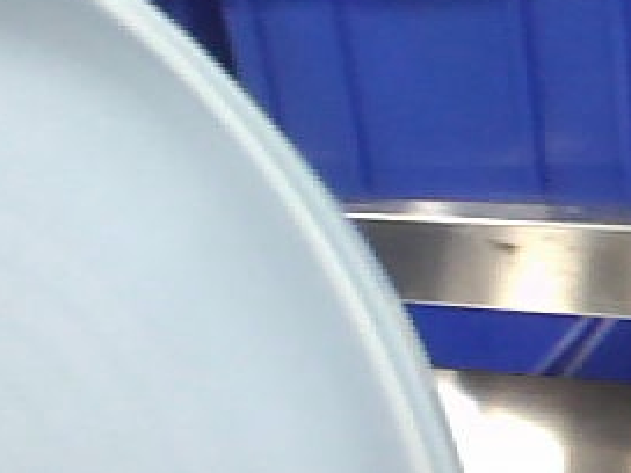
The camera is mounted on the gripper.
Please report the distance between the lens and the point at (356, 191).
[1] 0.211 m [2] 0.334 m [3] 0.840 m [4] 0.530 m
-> 3
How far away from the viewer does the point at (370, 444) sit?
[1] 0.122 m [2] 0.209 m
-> 1
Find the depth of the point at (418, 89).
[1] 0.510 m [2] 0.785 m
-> 2
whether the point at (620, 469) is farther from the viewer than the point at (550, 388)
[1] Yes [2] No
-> 2
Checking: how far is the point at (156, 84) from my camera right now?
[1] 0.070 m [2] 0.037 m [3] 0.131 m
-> 3
